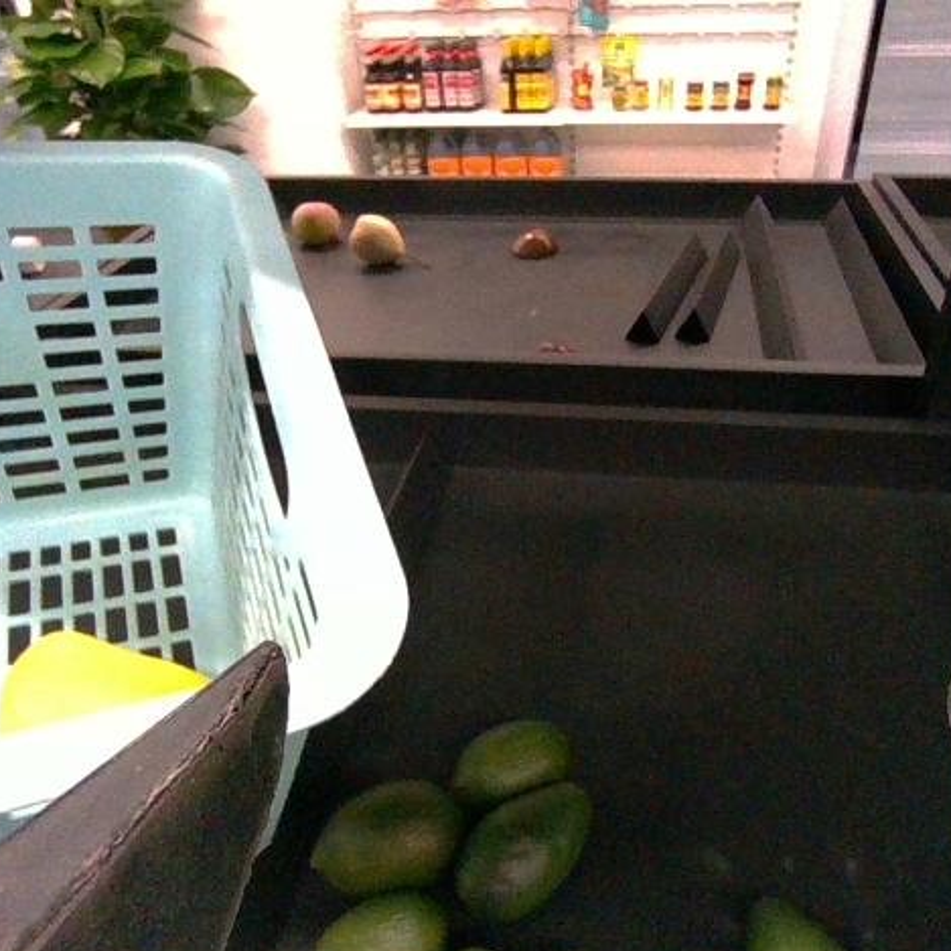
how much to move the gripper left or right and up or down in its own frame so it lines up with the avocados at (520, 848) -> Left by 2.7 cm / down by 33.2 cm.
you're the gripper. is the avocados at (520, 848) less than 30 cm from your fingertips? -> Nope.
